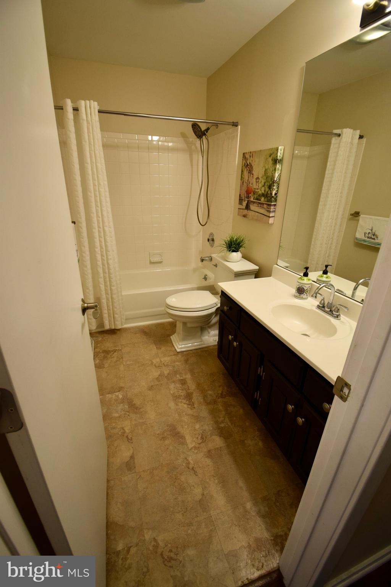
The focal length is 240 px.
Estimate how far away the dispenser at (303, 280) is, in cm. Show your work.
Edge pixels: (307, 266), (301, 299)
True size ≈ 21.6 cm
Apparent size = √((307 - 301)² + (299 - 266)²) = 34 px
Depth = focal length · true size / apparent size = 240 · 21.6 / 34 = 152.5 cm
